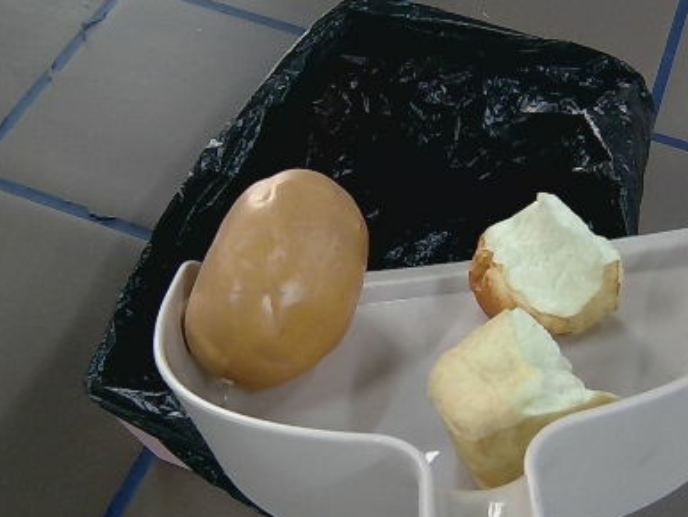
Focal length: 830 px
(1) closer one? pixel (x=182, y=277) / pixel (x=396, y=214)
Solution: pixel (x=182, y=277)
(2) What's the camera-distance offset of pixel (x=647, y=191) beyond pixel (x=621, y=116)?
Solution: 6.3 inches
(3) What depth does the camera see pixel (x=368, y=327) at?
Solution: 10.4 inches
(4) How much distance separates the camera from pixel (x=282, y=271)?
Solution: 9.5 inches
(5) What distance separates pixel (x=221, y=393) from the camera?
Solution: 9.8 inches
